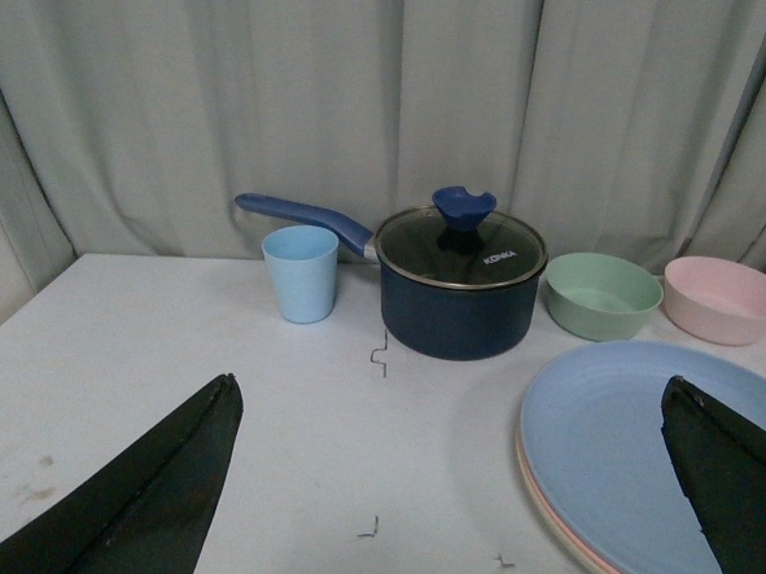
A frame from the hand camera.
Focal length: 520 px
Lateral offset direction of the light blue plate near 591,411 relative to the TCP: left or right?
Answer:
right
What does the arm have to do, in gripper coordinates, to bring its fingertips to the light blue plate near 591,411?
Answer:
15.7 cm right; 24.7 cm down; 23.6 cm forward
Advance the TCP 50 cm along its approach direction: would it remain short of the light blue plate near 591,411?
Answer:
no
